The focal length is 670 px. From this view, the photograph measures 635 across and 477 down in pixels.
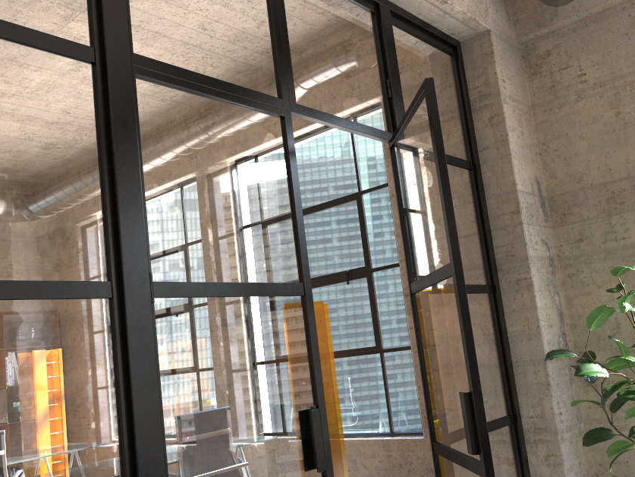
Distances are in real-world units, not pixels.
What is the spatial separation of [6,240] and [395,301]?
3597 millimetres

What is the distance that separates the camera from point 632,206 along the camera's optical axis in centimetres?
397

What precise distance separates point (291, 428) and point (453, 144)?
7.06ft

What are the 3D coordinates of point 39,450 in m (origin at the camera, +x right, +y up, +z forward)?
(-0.74, -0.56, 1.77)

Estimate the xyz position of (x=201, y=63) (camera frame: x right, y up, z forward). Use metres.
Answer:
(-0.43, 0.65, 2.53)

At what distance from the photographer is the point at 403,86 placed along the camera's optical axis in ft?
12.0

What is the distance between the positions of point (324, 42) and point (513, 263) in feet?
5.69

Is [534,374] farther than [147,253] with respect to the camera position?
Yes

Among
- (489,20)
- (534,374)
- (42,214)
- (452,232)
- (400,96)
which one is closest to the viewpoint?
(42,214)

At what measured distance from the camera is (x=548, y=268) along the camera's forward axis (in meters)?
4.09

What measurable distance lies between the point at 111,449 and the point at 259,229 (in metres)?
0.99

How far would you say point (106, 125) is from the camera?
213 cm

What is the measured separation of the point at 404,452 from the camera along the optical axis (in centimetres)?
487

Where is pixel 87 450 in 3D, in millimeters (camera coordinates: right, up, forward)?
(-644, -595, 1871)

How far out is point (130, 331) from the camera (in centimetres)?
202

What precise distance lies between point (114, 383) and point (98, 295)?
27cm

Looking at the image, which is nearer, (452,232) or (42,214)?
(42,214)

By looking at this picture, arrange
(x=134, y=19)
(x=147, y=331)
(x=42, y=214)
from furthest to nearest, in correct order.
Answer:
1. (x=134, y=19)
2. (x=147, y=331)
3. (x=42, y=214)

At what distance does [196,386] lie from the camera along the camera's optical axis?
7.23 feet

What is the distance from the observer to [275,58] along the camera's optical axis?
2873 millimetres

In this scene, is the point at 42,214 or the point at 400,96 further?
the point at 400,96

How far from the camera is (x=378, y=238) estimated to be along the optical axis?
5.22 m

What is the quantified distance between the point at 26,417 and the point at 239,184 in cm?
114
